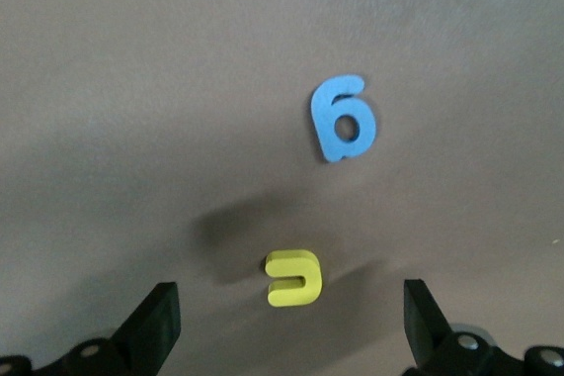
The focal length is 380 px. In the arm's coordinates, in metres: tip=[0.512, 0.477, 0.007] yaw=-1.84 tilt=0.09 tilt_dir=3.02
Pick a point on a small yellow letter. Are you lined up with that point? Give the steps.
Small yellow letter: pixel (292, 278)
Going straight down, the gripper lands at: (292, 279)
Gap right in the picture ≈ 0.000 m
Gap up in the picture ≈ -0.002 m
Picture right, in the arm's axes = (cos(yaw), sin(yaw)) = (cos(-1.84), sin(-1.84)) = (-0.266, -0.964)
Picture up, in the arm's axes = (-sin(yaw), cos(yaw)) = (0.964, -0.266)
Move = gap right × picture right + gap up × picture up = 0.000 × (-0.266, -0.964) + (-0.002) × (0.964, -0.266) = (-0.002, 0.001) m
New position = tip + move = (0.512, 0.477) + (-0.002, 0.001) = (0.510, 0.478) m
Length of the move = √((-0.002)² + 0.001²) = 0.002 m
Lined up (within 0.02 m)? 0.002 < 0.02, so yes
